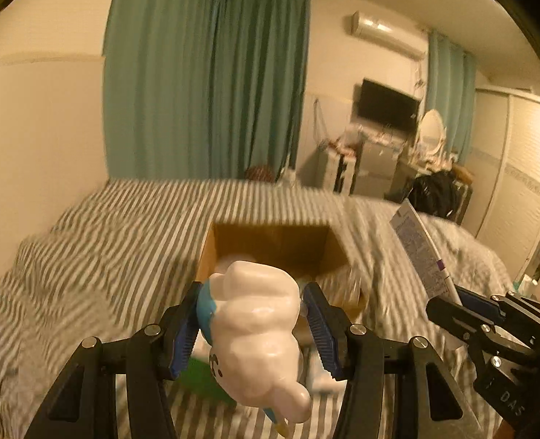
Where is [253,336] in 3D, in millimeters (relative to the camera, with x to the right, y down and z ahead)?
(-6, 44, 77)

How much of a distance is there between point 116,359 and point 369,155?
2.129 meters

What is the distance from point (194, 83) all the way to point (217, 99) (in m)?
0.466

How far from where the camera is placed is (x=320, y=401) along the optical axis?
0.686ft

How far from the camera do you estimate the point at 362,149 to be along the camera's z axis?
6.017 feet

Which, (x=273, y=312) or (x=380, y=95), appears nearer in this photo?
(x=273, y=312)

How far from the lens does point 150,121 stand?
1017 mm

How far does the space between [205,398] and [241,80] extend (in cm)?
244.2

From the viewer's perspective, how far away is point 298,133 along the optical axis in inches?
85.64

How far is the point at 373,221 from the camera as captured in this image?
1.954ft

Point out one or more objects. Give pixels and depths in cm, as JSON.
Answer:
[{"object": "white figurine", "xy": [259, 330], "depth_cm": 7.9}, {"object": "striped bedding", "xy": [99, 254], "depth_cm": 36.9}, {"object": "cardboard box", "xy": [281, 246], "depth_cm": 41.4}]

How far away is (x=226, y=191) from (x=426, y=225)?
70.2 cm

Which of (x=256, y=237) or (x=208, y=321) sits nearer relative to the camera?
(x=208, y=321)

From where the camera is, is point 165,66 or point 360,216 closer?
point 360,216

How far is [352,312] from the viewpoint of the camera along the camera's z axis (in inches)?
9.95

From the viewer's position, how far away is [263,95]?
6.779ft

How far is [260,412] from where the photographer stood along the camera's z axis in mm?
194

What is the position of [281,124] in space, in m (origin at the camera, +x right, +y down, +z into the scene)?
(0.130, -1.000, 2.207)
